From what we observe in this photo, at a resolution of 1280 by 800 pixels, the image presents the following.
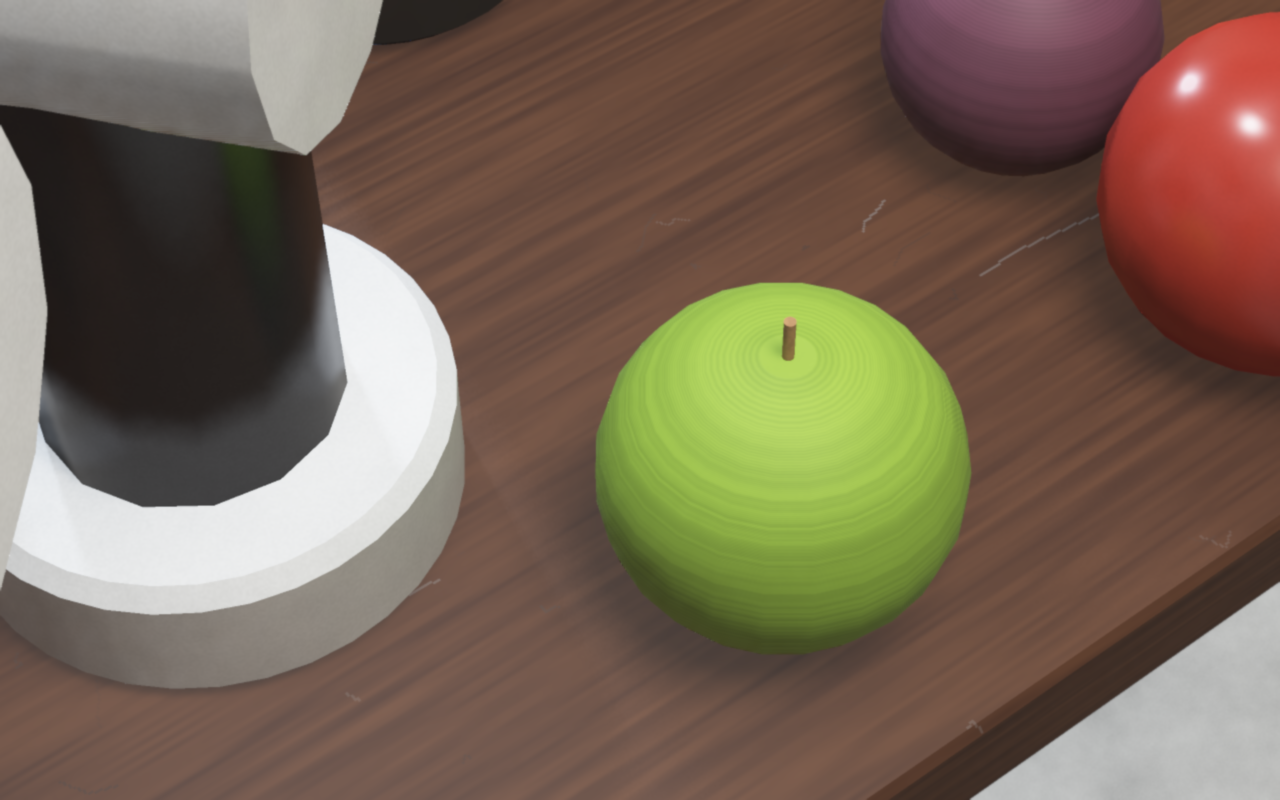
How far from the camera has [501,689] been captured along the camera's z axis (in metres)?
0.51

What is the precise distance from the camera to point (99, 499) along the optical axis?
499 mm

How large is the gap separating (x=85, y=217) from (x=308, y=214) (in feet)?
0.17

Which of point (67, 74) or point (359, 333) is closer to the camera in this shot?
point (67, 74)

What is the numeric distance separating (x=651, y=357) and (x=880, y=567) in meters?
0.06

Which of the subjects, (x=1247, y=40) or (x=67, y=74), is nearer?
(x=67, y=74)

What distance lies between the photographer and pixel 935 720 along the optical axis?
505 millimetres

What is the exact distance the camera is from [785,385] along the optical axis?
18.53 inches

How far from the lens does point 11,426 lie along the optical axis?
0.31 meters

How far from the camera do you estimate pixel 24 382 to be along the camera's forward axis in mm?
310

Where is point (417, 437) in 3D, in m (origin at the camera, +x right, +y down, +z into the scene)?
(-0.046, 0.008, 0.508)

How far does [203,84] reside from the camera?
15.16 inches

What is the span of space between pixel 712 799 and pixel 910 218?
0.550 ft

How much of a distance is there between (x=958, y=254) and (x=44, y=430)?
219mm

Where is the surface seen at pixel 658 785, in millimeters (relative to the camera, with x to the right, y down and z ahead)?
(4, 78, 496)

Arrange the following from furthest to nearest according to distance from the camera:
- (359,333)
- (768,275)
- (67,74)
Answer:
1. (768,275)
2. (359,333)
3. (67,74)

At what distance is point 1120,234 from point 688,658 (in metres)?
0.13

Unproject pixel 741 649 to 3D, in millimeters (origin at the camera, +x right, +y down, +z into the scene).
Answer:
(21, 51, 499)

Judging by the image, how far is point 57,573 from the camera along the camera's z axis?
1.603 feet

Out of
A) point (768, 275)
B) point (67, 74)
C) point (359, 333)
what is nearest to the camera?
point (67, 74)

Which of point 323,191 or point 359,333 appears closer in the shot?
point 359,333

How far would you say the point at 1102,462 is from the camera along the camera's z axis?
54.7 centimetres

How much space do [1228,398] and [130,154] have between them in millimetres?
263
